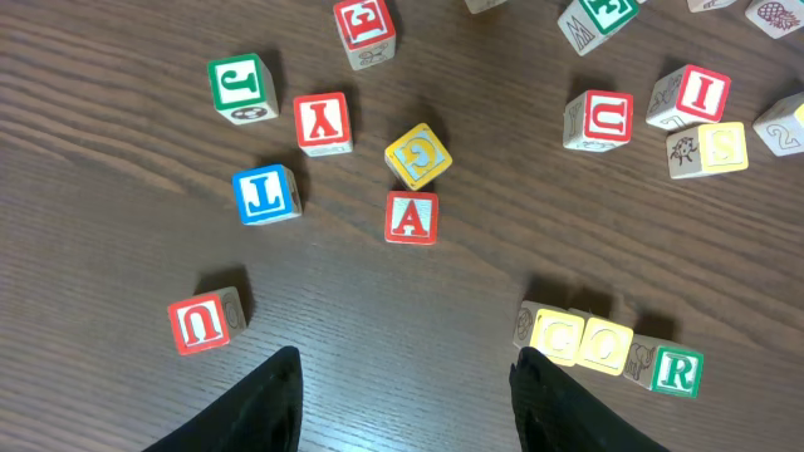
The straight-line distance between the gripper tips and the red-lettered cube located at (322,112) is 18.1 centimetres.
Compared with the fingertips, the yellow-topped cube located at (417,156) sits off to the side by 0.8 centimetres to the right.
To be level with the yellow-topped cube located at (417,156), the gripper must still advance 16.4 centimetres.
